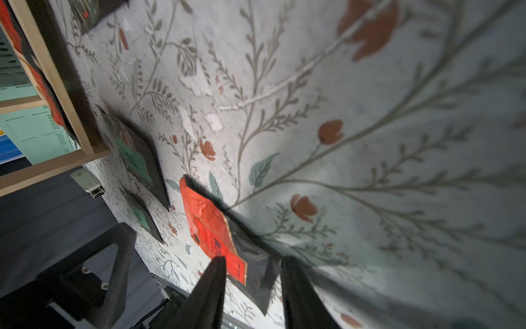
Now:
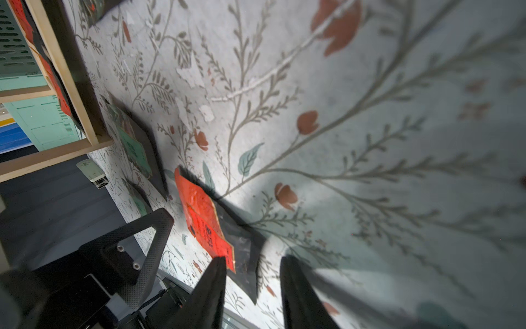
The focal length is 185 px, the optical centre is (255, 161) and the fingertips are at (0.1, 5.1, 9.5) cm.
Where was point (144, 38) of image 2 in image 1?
[143, 45]
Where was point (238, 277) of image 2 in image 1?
[248, 289]
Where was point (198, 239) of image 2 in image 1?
[203, 248]
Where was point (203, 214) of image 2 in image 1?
[213, 228]
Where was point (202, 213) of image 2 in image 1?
[212, 227]
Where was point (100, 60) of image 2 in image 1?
[94, 69]
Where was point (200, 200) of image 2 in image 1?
[211, 213]
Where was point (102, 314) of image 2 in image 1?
out of view
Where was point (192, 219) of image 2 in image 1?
[197, 230]
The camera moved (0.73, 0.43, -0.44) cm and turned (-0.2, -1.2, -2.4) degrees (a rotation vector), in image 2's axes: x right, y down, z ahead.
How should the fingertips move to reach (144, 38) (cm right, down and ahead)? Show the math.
Match in image 1: (143, 45)
Lens distortion: small, but non-square pixels can throw off triangulation
Depth by eye ≈ 10.4 cm
Right of the camera ≈ -6.2 cm
Down from the camera ≈ -6.4 cm
From the fingertips = (right, down, depth) - fingertips = (-6.2, -6.4, 10.4) - (0.1, 5.1, 9.5) = (-6.3, -11.5, 0.9) cm
Would the fingertips close on that exact spot? no
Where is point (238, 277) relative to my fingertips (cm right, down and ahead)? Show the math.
Match in image 1: (248, 289)
Lens distortion: small
Corrected for the turn = (248, 289) rotated by (0.2, 1.2, 2.4) degrees = (247, 288)
Parallax in y = 288 - 277 = 11 px
Pixels from centre = 288 - 161 = 127 px
Depth = (focal length * move down - pixels from centre * move ahead) / parallax = (185 * 0.43 - 127 * (-0.44)) / 11 = (79.55 - (-55.88)) / 11 = 135.43 / 11 = 12.3 cm
Right of the camera ≈ -1.1 cm
Down from the camera ≈ 7.2 cm
From the fingertips = (right, down, depth) - fingertips = (-1.1, 7.2, 12.3) - (0.1, 5.1, 9.5) = (-1.2, 2.1, 2.8) cm
Would the fingertips close on that exact spot? no
